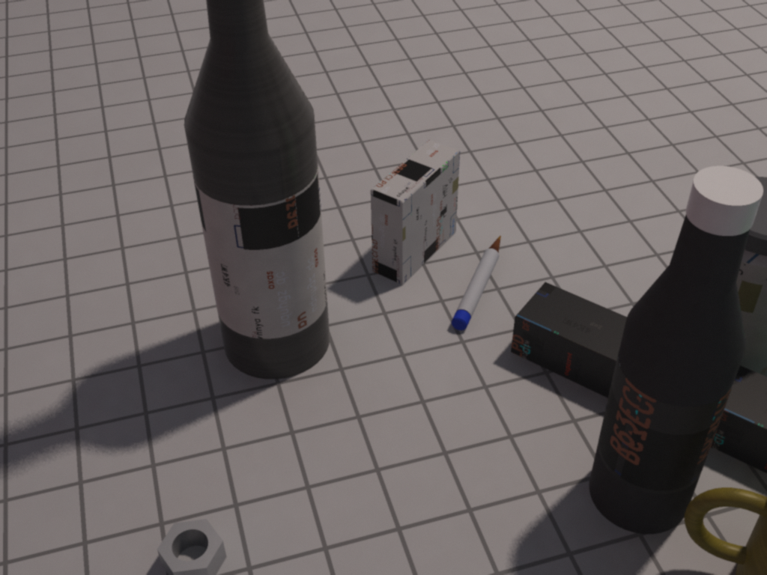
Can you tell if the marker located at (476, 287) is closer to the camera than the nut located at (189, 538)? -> nope
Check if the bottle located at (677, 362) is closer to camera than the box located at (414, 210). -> yep
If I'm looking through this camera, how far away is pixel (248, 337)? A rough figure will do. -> The camera sees pixel (248, 337) at a depth of 620 millimeters.
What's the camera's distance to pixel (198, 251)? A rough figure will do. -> Relative to the camera, pixel (198, 251) sits at a depth of 746 millimeters.
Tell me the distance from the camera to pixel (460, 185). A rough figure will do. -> Pixel (460, 185) is at a depth of 809 millimeters.
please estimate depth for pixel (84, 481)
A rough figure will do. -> Pixel (84, 481) sits 582 millimeters from the camera.
